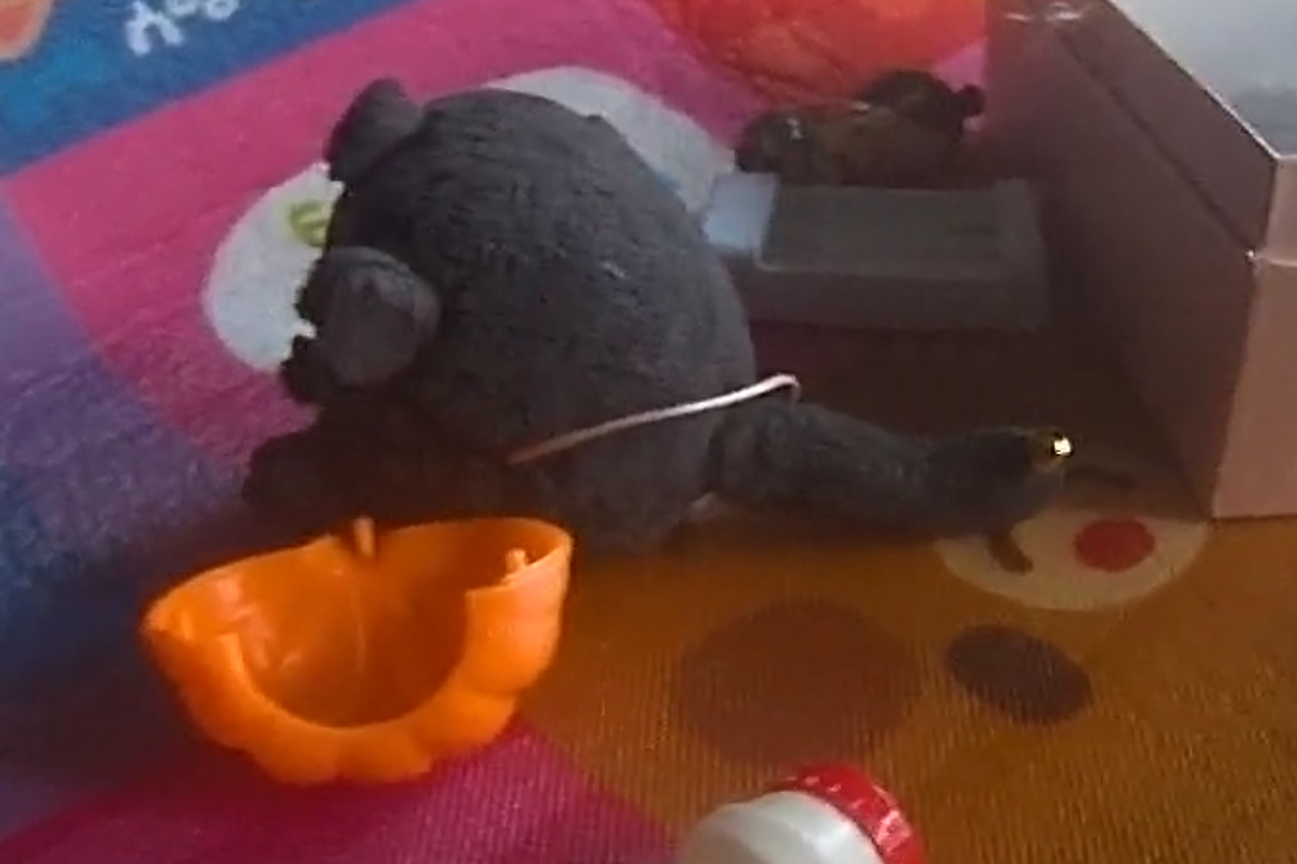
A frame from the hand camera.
With pixel rows counted downward from the top edge, which has the smaller row number, the dark plush bear or the orange pumpkin cup?
[1] the dark plush bear [2] the orange pumpkin cup

[1] the dark plush bear

Would nudging the orange pumpkin cup rightward in the camera's view give it more room from the red cap located at column 870, row 817?
[1] no [2] yes

[1] no

Counting items across the picture from one side, which side, left or right, should you count from for the red cap located at column 870, row 817 to be counted before the dark plush bear?
[1] left [2] right

[2] right

